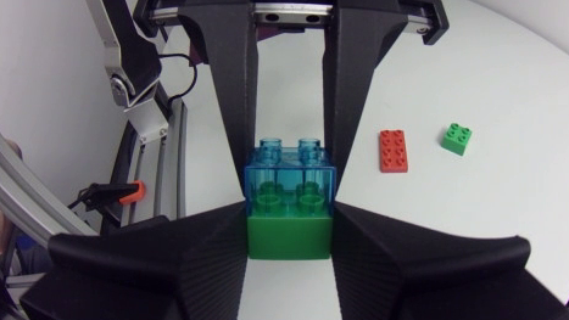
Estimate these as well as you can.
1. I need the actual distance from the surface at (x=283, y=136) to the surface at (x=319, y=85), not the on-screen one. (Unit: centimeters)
approximately 13.1 centimetres
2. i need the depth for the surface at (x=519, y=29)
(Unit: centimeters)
approximately 46.1 centimetres
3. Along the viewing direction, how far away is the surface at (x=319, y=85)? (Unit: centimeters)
approximately 46.1 centimetres
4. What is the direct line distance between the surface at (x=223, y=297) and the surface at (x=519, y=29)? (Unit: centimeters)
approximately 82.0 centimetres
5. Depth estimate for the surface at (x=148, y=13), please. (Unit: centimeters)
approximately 11.6 centimetres
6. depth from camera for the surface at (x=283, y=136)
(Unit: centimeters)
approximately 39.4 centimetres
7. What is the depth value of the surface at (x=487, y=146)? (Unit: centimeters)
approximately 29.0 centimetres
